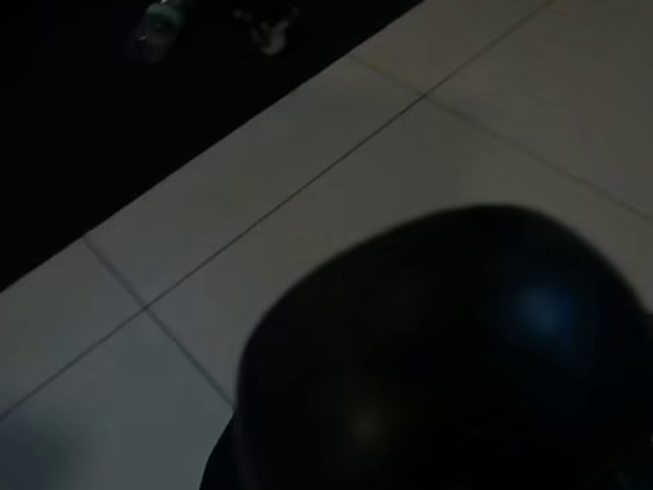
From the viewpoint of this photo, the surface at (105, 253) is 106.6 cm away.
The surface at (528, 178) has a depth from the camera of 102.6 cm.
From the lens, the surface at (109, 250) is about 106.7 cm away.
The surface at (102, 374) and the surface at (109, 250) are 20.8 cm apart.
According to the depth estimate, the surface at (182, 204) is 110.3 cm from the camera.
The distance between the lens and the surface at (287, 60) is 128.8 cm.
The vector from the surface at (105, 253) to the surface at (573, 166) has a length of 71.0 cm.
